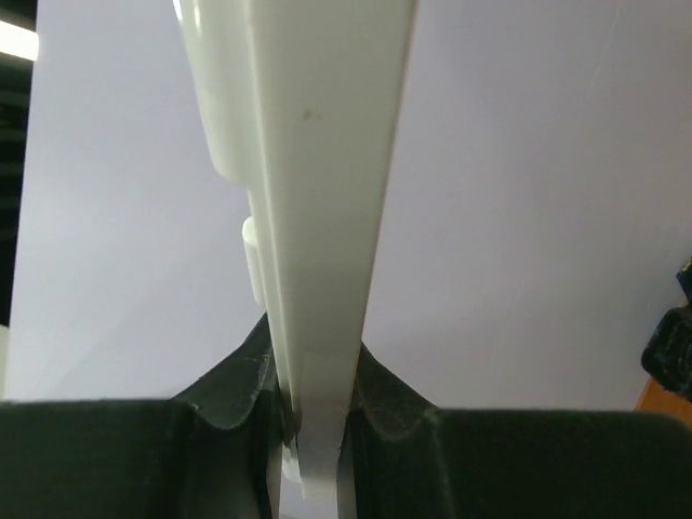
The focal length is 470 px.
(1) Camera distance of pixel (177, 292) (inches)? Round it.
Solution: 25
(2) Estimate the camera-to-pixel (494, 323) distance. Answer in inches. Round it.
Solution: 24
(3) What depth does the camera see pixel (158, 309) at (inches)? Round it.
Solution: 25
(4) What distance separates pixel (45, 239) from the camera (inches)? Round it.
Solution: 25
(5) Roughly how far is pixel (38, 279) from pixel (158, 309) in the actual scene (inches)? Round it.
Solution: 7
